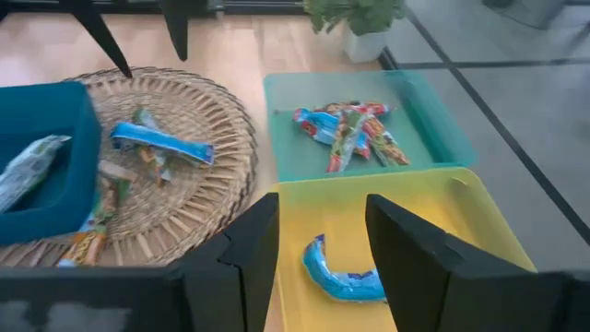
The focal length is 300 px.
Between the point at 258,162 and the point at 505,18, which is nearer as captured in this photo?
the point at 258,162

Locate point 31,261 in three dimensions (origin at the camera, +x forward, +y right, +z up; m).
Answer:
(0.309, -0.274, -0.101)

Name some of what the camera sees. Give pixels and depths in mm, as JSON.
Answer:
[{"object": "single curved blue bar", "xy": [336, 285], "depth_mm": 303}, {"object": "green tray", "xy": [434, 124], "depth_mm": 448}, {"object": "yellow tray", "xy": [480, 217], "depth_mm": 349}]

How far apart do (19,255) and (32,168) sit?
101 millimetres

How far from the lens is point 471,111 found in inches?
72.98

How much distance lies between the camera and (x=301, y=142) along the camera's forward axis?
45.2 cm

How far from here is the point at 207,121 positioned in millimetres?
451

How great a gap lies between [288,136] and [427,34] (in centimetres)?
243.8

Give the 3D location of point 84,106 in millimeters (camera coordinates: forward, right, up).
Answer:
(357, -254, 70)

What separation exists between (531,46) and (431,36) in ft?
2.827

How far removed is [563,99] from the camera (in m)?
2.026

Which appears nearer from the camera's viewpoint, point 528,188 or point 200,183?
point 200,183

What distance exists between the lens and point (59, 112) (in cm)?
39.4

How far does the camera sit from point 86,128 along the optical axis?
0.356 meters

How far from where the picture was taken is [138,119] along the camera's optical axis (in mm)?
415

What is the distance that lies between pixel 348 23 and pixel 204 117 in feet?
1.005

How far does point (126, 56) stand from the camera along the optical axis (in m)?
0.533

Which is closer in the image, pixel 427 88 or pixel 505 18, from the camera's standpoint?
pixel 427 88
